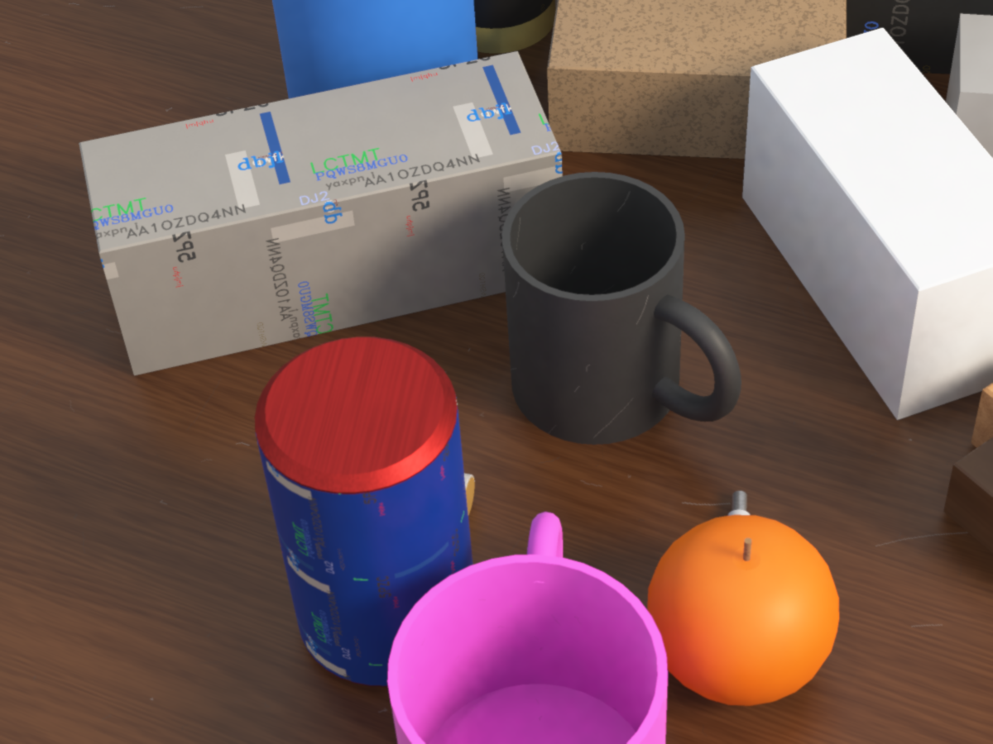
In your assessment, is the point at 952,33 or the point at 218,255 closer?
the point at 218,255

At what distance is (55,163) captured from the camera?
2.932 feet

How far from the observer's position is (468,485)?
2.425ft

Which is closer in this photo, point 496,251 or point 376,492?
point 376,492

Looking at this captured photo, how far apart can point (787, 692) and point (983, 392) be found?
150mm

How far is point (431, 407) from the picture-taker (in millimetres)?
626

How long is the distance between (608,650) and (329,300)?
0.22m

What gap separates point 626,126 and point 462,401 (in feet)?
0.53

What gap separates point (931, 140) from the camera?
0.77 metres

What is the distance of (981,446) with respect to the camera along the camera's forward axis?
2.365 ft

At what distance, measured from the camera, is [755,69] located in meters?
0.80

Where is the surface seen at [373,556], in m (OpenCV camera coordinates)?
(-0.040, 0.060, 0.636)

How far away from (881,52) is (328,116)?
229 millimetres

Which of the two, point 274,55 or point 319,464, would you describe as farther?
point 274,55

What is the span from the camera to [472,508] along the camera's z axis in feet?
2.46

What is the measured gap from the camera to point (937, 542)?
730 millimetres

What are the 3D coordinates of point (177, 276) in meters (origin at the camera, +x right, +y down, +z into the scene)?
(-0.126, -0.038, 0.769)
